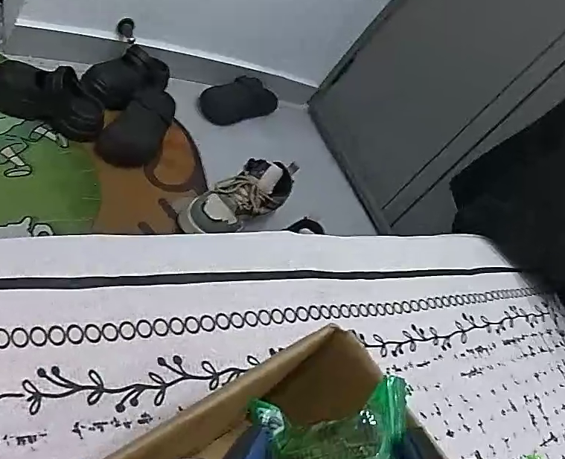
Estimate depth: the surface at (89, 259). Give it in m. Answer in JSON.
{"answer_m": 0.325}
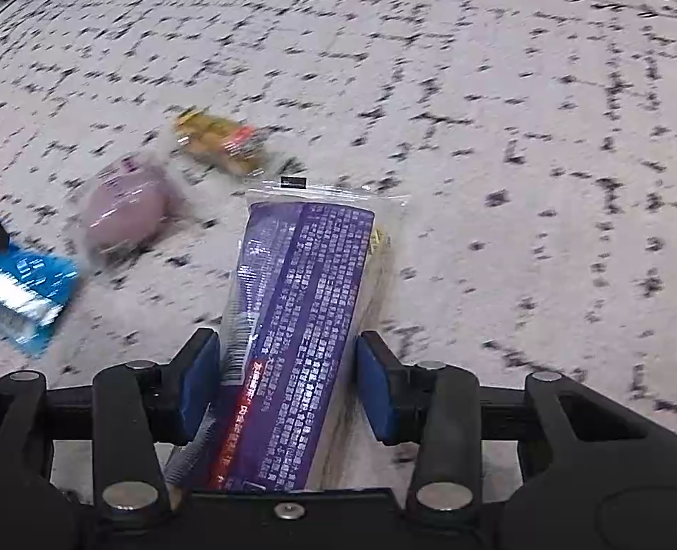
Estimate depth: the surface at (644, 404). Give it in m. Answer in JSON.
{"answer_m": 0.147}
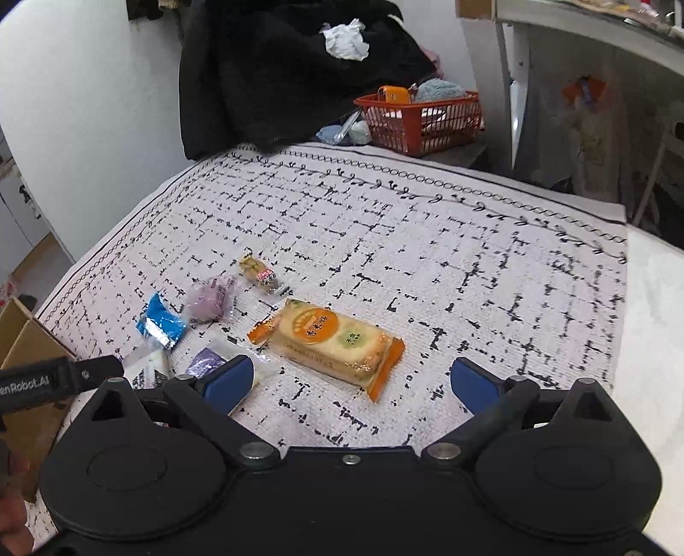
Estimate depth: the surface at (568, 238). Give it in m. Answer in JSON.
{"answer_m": 0.250}
